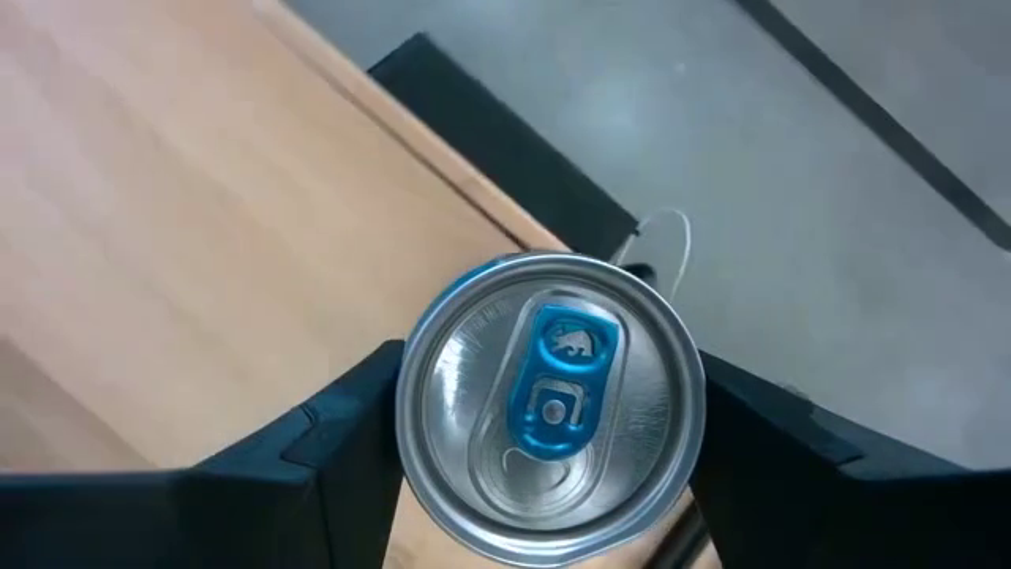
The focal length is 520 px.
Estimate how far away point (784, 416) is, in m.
0.072
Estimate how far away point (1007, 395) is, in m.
1.353
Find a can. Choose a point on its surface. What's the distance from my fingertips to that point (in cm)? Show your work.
Where the fingertips would meet: pixel (553, 370), depth ≈ 10.9 cm
Can: pixel (553, 384), depth ≈ 8.4 cm
Ahead = object depth - fingertip depth = 8.4 - 10.9 = -2.5 cm
Right of the fingertips ≈ -0.2 cm
Down from the fingertips ≈ -0.2 cm
Distance = √(ahead² + right² + down²) = √((-2.5)² + (-0.2)² + (-0.2)²) = 2.5 cm
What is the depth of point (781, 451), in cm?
6.9
